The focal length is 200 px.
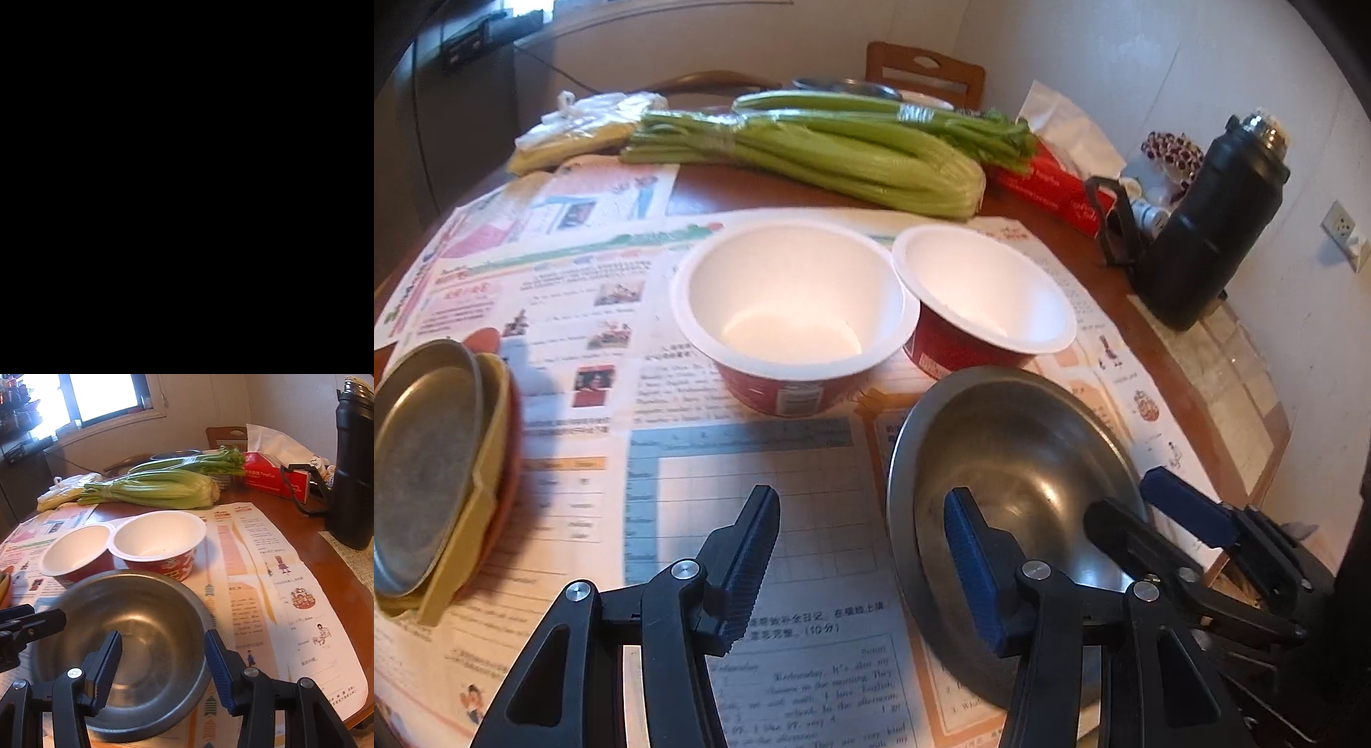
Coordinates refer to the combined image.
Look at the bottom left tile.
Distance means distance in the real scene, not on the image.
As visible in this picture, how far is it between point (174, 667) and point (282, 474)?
35.4cm

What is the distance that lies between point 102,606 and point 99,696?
0.110 meters

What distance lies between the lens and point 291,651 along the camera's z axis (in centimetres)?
14.7

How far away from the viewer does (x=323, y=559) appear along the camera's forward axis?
0.771 ft

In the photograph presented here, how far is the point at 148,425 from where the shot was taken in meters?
1.110

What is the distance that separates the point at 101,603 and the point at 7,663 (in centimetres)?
10.6

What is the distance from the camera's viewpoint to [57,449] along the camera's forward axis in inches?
41.41

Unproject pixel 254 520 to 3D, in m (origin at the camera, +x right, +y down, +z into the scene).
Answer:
(0.116, -0.071, 0.319)

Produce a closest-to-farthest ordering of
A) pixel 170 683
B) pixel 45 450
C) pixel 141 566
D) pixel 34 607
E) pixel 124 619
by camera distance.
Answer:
pixel 170 683 → pixel 124 619 → pixel 141 566 → pixel 34 607 → pixel 45 450

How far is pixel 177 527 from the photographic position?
249mm

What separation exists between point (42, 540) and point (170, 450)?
1.168 m

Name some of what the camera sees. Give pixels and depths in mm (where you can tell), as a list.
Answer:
- black thermos (359, 465)
- steel bowl (131, 616): 164 mm
- red tissue box (275, 478): 370 mm

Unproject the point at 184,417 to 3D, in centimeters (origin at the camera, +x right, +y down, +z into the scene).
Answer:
(1.6, -100.7, 110.1)

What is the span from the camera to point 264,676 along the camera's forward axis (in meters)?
0.069

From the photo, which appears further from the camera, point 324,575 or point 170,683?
point 324,575

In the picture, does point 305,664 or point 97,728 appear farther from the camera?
point 305,664

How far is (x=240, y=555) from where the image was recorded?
249 mm

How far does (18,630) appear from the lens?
79mm
